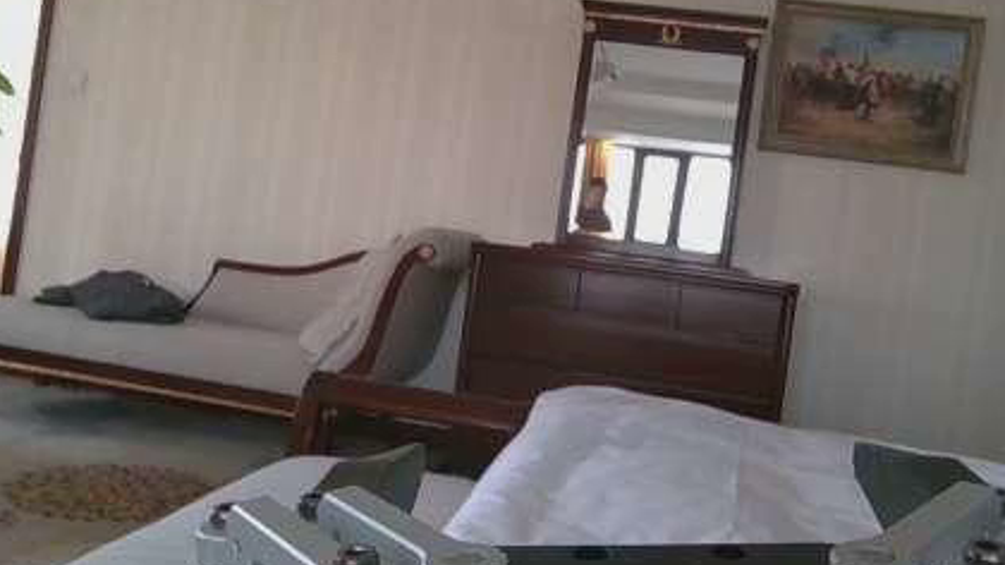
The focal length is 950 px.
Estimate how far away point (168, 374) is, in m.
3.184
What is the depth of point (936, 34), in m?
3.600
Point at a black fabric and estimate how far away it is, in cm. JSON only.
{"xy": [111, 295], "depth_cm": 346.0}
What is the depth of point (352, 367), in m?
3.092
